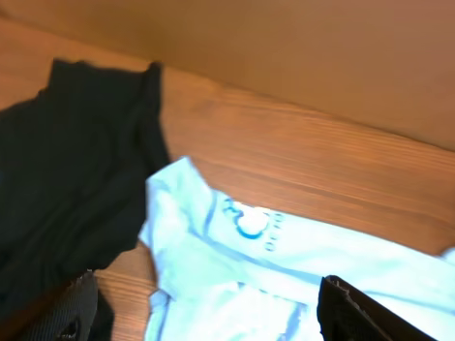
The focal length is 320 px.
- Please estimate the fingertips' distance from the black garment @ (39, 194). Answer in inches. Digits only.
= 17.6
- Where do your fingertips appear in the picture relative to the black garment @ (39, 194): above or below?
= below
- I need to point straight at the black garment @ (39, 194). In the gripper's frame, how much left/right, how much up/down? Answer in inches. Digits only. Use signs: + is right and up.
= [-10.0, -6.2]
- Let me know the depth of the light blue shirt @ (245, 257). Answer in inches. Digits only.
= 19.8
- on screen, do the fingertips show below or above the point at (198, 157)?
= below
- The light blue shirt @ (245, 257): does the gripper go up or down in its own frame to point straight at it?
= down
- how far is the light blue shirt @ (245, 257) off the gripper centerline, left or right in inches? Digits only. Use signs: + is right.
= 2.2
